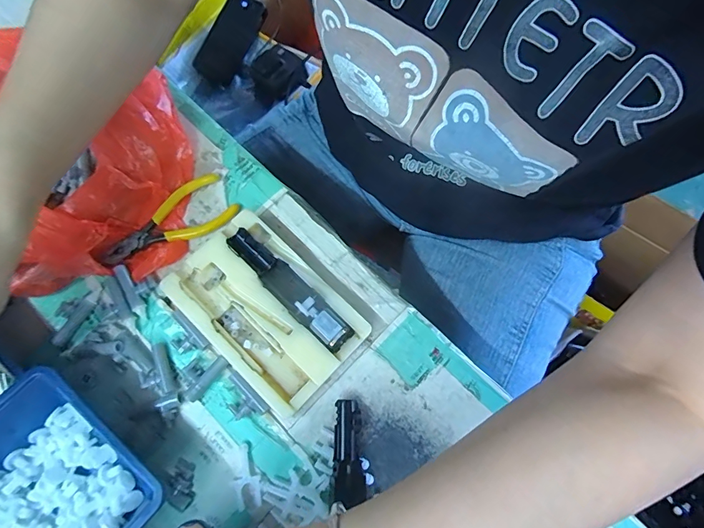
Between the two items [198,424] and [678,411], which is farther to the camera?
[198,424]

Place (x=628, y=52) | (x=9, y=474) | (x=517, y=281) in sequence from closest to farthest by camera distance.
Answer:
(x=628, y=52) → (x=9, y=474) → (x=517, y=281)

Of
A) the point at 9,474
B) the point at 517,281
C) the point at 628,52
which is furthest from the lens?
the point at 517,281

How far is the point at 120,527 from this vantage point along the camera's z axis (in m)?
0.264

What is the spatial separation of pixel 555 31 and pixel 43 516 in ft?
1.339

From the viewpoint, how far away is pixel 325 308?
0.986 ft

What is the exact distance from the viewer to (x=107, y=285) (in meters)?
0.324

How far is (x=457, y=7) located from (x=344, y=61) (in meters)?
0.072

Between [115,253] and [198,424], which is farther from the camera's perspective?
[115,253]

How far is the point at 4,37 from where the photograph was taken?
13.38 inches

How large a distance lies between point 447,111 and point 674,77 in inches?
4.05

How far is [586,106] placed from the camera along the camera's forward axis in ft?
0.592

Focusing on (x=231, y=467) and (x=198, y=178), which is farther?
(x=198, y=178)

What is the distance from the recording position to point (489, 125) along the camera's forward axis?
21.7cm

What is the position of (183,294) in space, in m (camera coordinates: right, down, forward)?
(-0.126, 0.023, 0.306)

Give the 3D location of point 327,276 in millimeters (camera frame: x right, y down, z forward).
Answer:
(-20, 10, 332)

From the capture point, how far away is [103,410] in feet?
0.984

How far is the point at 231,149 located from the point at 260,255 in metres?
0.113

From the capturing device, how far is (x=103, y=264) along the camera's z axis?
32.3 centimetres

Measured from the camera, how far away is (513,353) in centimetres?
36.9

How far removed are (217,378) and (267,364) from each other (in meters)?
0.042

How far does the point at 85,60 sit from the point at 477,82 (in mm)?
232

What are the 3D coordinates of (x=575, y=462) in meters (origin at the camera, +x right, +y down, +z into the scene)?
(0.097, 0.086, 0.178)
